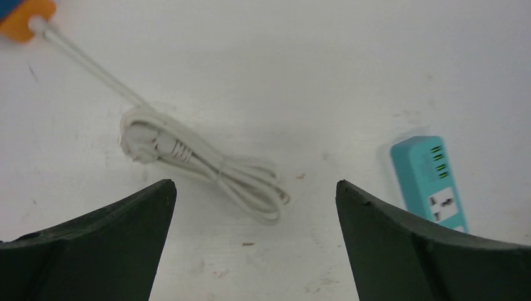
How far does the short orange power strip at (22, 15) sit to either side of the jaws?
left 19.6 cm
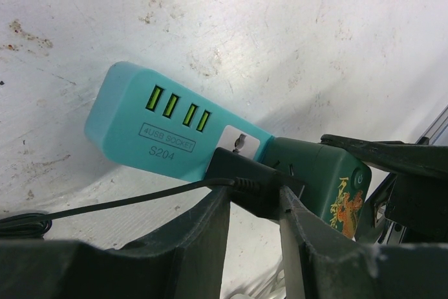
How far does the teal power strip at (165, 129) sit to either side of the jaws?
left 4.6 cm
